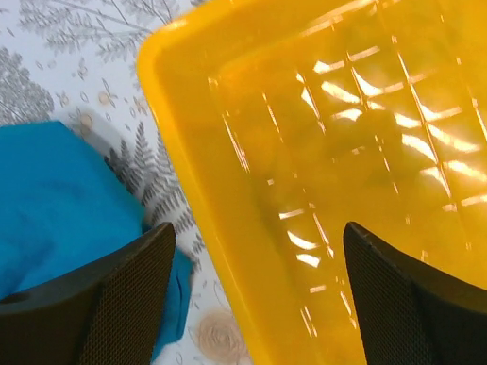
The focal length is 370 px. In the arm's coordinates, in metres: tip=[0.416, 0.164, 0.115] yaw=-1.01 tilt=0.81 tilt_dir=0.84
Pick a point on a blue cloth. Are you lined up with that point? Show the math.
Blue cloth: at (46, 208)
Spot straight below the gripper: (302, 196)
Error right in the image ≈ -0.156 m
Error up in the image ≈ -0.008 m
Image right, in the arm's axes = (cos(yaw), sin(yaw)) = (cos(-1.01), sin(-1.01)) = (0.532, -0.847)
Image up, in the arm's axes = (-sin(yaw), cos(yaw)) = (0.847, 0.532)
Move = error right × image right + error up × image up = -0.156 × (0.532, -0.847) + (-0.008) × (0.847, 0.532) = (-0.090, 0.128) m
New position = tip + move = (0.416, 0.164) + (-0.090, 0.128) = (0.326, 0.292) m
Distance to move = √((-0.090)² + 0.128²) = 0.156 m
Lined up (within 0.02 m)? 0.156 ≥ 0.02, so no
